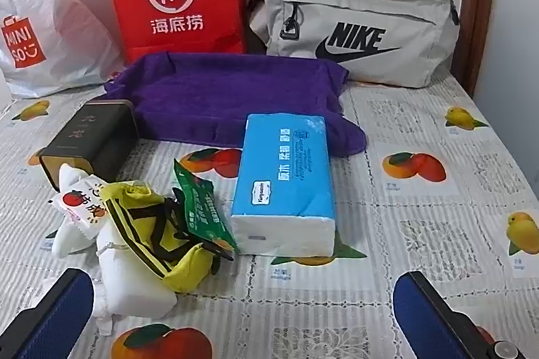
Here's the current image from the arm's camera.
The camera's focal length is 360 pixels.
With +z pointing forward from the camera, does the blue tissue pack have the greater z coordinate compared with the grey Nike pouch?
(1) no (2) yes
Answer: (1)
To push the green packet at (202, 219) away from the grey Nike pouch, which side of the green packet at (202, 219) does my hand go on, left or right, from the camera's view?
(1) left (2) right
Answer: (2)
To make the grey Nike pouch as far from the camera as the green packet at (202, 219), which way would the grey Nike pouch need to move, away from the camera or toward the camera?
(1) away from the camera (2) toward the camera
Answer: (2)
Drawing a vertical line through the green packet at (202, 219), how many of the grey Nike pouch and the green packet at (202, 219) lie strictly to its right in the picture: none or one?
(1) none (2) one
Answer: (2)
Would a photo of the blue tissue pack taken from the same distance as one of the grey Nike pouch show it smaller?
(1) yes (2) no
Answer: (1)
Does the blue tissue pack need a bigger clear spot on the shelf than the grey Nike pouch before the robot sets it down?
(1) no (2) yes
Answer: (1)
